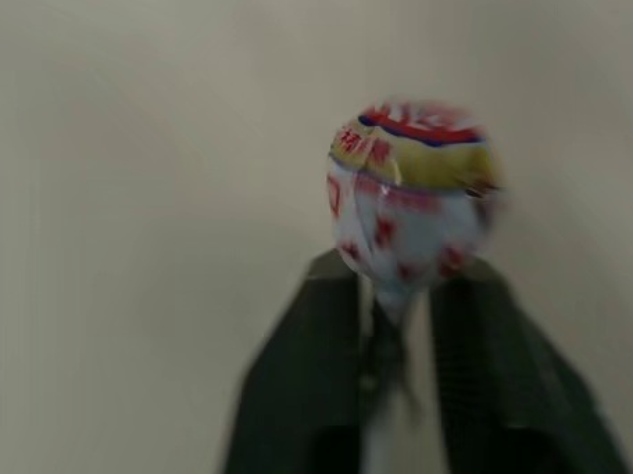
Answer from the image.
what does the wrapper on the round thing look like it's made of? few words shiny printed plastic or foil
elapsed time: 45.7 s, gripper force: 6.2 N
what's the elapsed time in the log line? The elapsed time is 45.7 s.
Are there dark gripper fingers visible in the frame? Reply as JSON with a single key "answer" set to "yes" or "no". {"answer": "yes"}
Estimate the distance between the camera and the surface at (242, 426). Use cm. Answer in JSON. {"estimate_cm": 6.4}
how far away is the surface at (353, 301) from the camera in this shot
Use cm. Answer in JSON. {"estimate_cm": 7.5}
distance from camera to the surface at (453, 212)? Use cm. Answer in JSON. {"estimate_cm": 7.4}
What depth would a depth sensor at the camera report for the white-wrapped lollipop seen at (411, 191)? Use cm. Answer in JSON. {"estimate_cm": 7.3}
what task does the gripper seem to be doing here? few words grasping a lollipop by its stick
